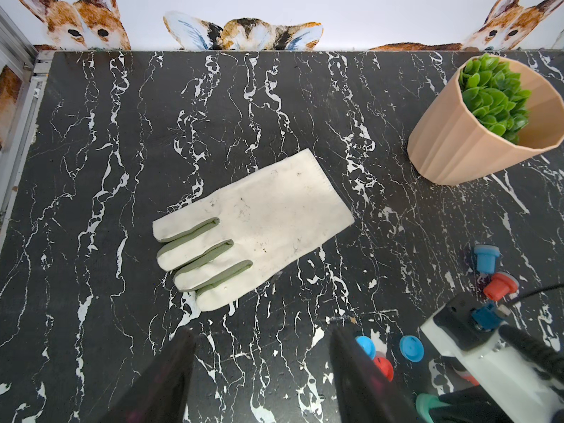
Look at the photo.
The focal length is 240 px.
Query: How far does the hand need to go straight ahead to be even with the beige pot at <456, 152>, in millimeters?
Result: 238 millimeters in the pointing direction.
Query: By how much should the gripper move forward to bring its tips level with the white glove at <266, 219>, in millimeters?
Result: Around 222 millimeters forward.
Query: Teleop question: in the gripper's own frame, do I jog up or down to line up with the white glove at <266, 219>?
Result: You'd move down.
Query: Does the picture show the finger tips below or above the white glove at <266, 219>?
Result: The finger tips appear below the white glove at <266, 219> in the picture.
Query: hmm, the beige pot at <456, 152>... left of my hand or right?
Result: For the beige pot at <456, 152>, it's right.
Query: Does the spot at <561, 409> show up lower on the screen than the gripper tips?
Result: Yes.
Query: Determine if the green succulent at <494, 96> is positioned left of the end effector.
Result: no
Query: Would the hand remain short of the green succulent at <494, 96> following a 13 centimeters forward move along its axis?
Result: yes
